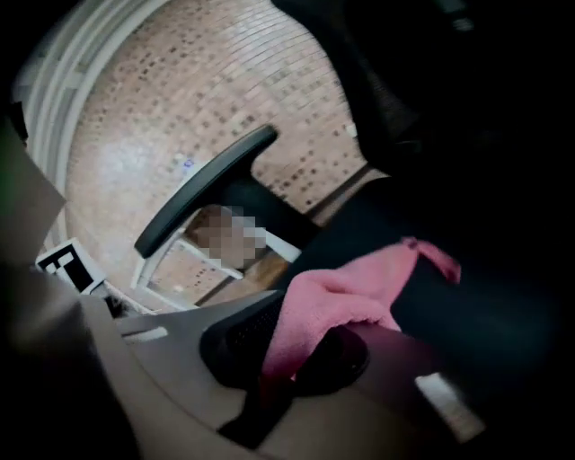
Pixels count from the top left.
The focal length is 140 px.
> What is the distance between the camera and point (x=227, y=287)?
Approximately 130.3 centimetres
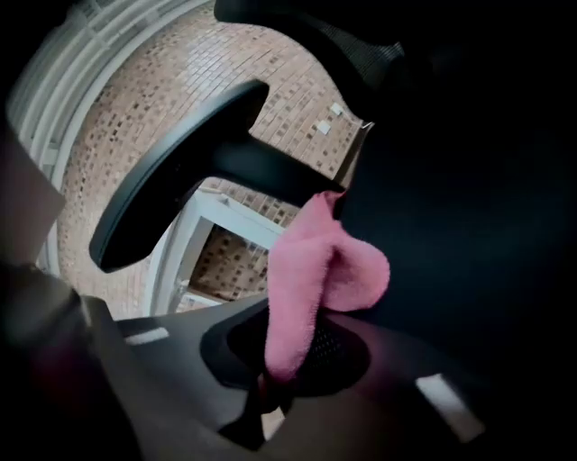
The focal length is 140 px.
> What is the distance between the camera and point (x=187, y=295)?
Approximately 75.5 centimetres
